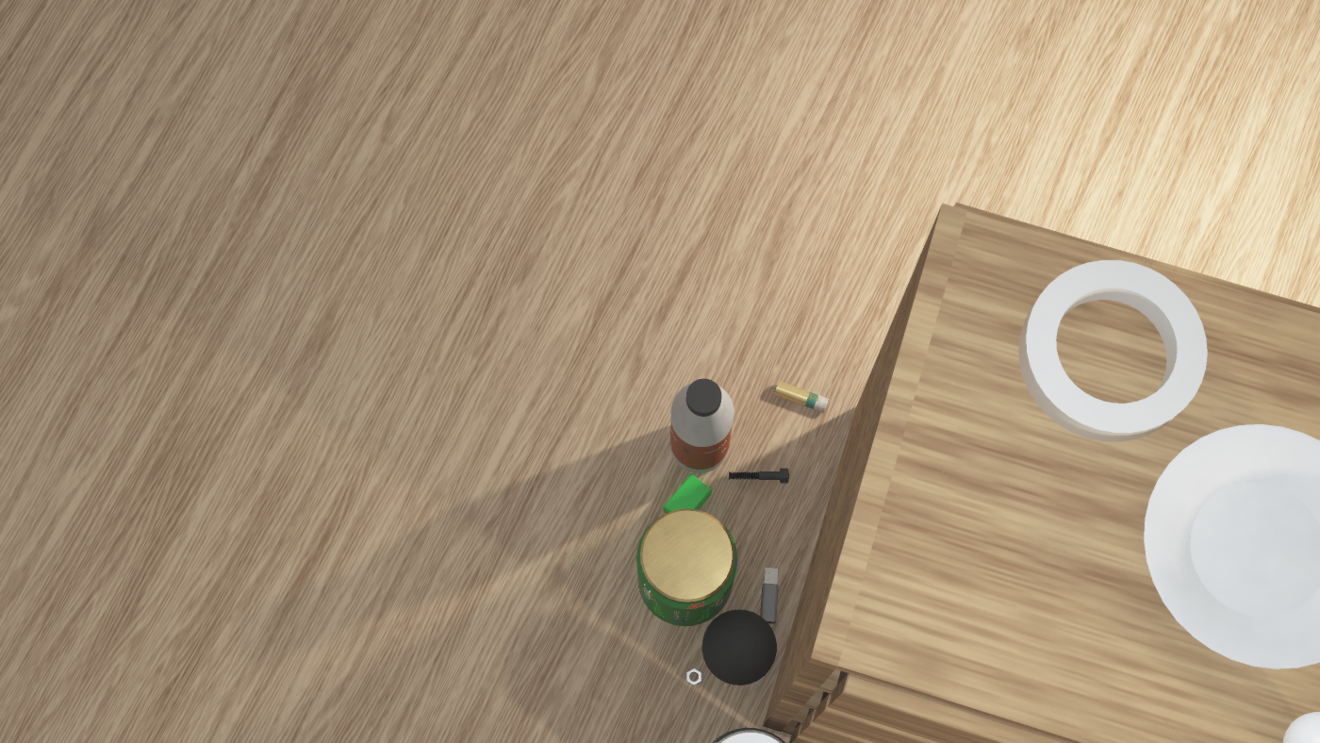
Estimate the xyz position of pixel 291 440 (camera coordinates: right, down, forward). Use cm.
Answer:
(-34.6, 6.5, 164.2)

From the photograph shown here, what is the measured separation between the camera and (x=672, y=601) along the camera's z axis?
1477 mm

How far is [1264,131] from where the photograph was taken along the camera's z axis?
172.9cm

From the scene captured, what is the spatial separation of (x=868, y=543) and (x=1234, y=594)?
0.226m

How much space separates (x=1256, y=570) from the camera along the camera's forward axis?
1.079 metres

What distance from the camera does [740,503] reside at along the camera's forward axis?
64.01 inches

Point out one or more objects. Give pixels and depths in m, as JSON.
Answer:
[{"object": "ball", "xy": [739, 647], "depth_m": 1.523}, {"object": "plate", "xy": [1242, 544], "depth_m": 1.084}]

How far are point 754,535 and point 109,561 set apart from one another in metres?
0.595

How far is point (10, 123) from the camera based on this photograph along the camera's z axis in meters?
1.731

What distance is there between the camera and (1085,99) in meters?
1.738

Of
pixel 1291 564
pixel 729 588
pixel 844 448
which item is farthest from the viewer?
pixel 844 448

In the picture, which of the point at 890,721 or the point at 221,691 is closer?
the point at 890,721

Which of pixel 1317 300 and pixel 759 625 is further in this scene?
pixel 1317 300

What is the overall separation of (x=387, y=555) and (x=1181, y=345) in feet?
2.614

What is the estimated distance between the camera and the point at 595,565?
5.281ft

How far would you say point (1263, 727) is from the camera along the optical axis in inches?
41.63

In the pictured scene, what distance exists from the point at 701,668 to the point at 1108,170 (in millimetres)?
631

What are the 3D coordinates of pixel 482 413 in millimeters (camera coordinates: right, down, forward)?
(-168, 40, 1649)
